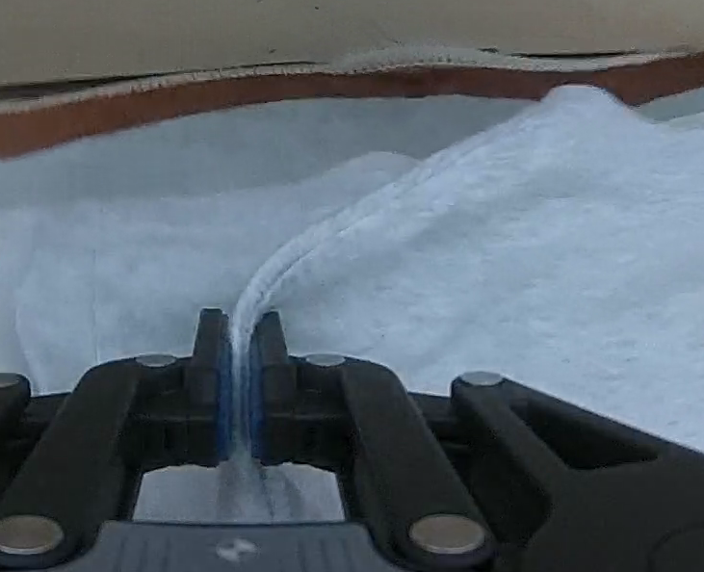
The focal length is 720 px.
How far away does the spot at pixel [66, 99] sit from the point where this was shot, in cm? Approximately 25 cm.
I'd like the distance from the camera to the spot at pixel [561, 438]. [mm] Approximately 94 mm.
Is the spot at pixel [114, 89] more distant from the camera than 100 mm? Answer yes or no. Yes.
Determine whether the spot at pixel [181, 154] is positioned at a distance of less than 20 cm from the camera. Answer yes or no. No.
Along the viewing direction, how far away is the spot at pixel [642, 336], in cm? Approximately 21 cm.
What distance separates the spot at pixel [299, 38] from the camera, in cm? Approximately 26 cm.
